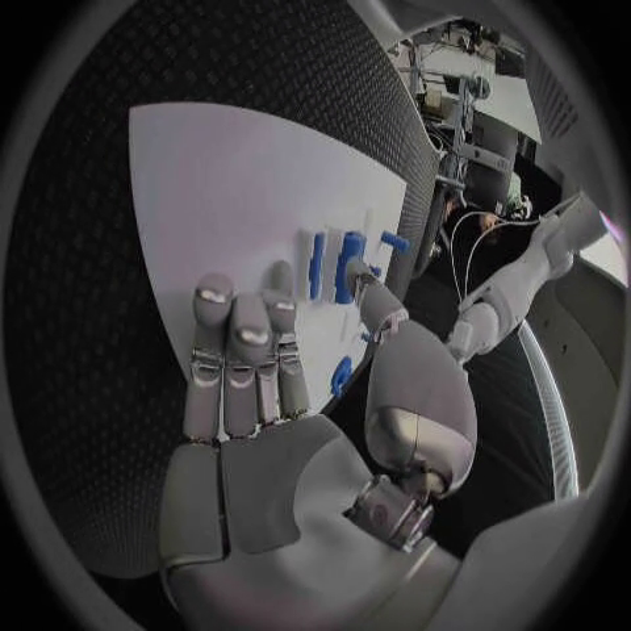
measured depth of point (x=414, y=204):
15 in
point (x=337, y=247) depth estimate:
8 in
point (x=183, y=268) camera range:
3 in
true distance point (x=275, y=210) to point (x=183, y=268):
3 in
